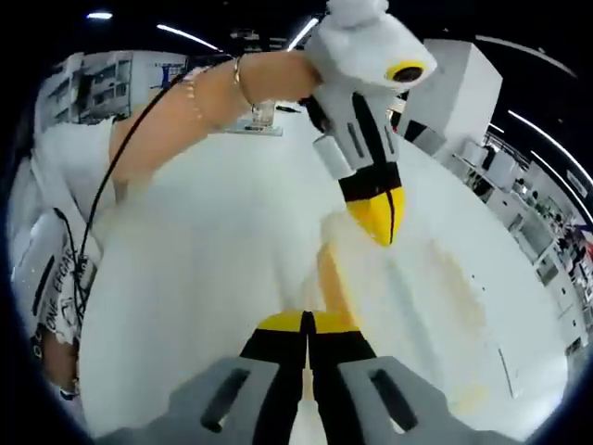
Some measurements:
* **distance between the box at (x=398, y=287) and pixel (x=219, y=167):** 385mm
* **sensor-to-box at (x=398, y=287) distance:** 220mm
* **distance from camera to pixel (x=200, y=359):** 121mm
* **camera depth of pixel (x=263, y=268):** 210mm
